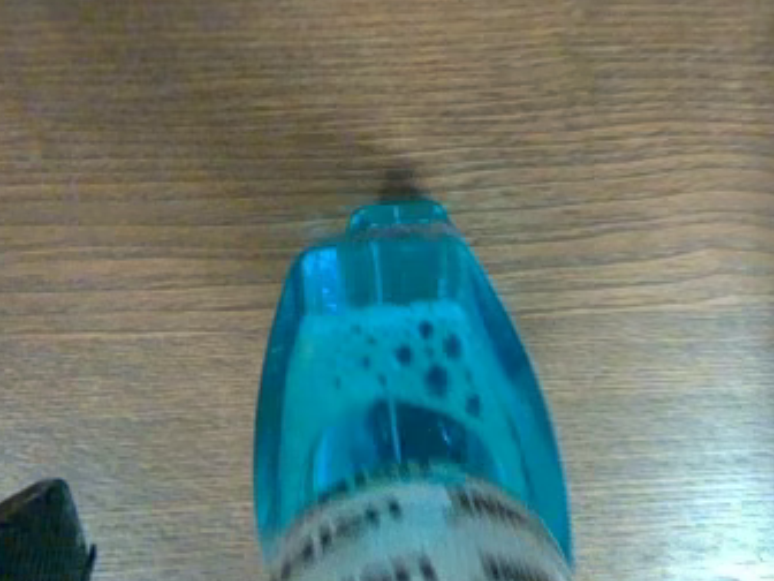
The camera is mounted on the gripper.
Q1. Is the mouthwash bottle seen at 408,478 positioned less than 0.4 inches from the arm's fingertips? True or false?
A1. false

